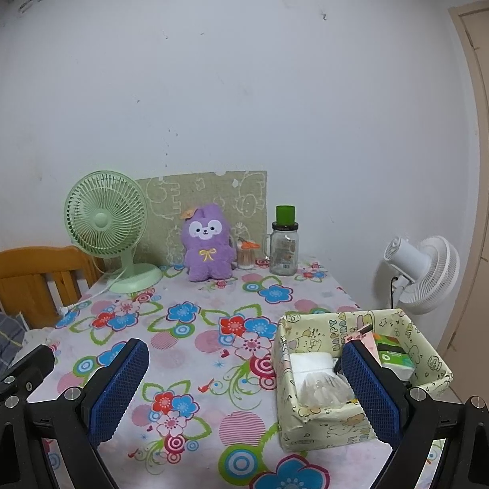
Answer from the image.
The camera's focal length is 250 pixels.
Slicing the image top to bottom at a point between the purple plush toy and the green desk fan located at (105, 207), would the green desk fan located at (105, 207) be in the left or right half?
Left
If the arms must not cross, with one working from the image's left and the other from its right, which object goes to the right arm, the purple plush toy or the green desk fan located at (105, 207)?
The purple plush toy
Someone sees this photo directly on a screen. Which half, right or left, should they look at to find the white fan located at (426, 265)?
Right
